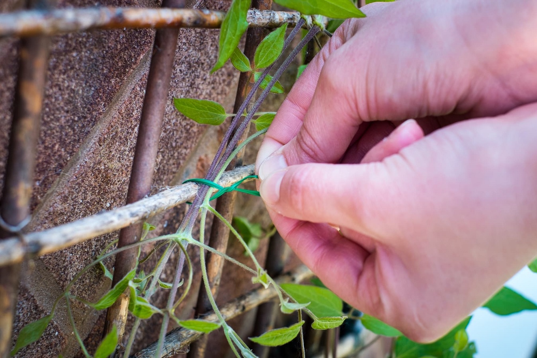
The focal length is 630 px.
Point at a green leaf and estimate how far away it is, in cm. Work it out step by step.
Position in the image: (315, 299)
Opposite edges: (281, 284), (342, 310)
Apparent size = sqrt((342 - 281)**2 + (310 - 284)**2) = 66 px
Actual size ~ 3.5 cm
Distance from the camera = focal length * actual size / apparent size = 630 * 3.5 / 66 = 33.4 cm
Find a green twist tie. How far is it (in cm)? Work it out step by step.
Position in the image: (226, 189)
Opposite edges: (182, 183), (258, 192)
Apparent size = sqrt((258 - 182)**2 + (192 - 183)**2) = 77 px
Actual size ~ 3.3 cm
Distance from the camera = focal length * actual size / apparent size = 630 * 3.3 / 77 = 27.0 cm
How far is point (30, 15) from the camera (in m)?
0.192
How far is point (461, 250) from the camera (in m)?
0.214
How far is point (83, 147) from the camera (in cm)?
26.2
